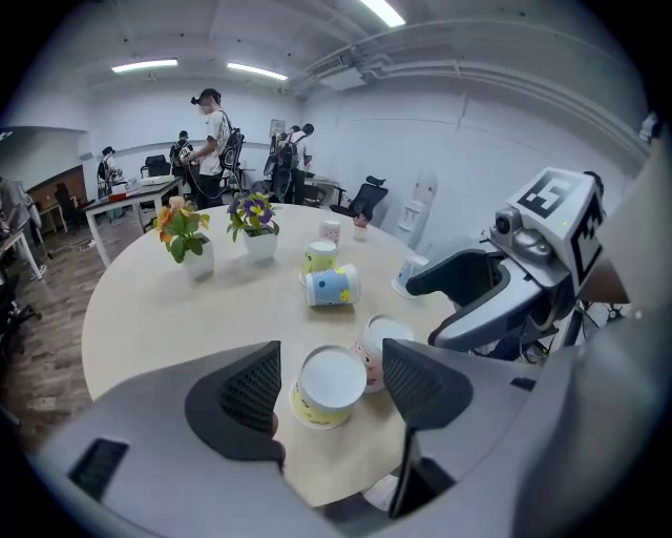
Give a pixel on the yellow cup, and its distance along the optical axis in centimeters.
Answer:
(323, 391), 9.8 centimeters

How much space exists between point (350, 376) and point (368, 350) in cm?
4.1

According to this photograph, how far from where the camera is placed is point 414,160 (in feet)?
6.65

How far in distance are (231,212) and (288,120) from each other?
17.870 ft

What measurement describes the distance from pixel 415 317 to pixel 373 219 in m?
2.76

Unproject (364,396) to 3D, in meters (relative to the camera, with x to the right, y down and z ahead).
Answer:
(0.039, 0.163, 0.161)

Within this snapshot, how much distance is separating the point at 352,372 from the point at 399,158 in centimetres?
296.8

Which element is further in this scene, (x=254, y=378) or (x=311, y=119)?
(x=311, y=119)

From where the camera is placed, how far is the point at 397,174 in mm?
2288

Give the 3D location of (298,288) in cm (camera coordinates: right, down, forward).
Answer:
(-6.9, 4.6, 30.5)

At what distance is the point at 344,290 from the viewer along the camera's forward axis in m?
0.25

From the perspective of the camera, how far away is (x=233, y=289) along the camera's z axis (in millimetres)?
265

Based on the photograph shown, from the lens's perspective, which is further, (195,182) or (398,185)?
(398,185)

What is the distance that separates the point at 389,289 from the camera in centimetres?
35.5

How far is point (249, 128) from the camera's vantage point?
10.311 feet

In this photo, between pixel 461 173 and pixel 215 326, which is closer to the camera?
pixel 215 326

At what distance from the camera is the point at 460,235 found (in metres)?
1.82

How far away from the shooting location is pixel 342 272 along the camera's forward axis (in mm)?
258
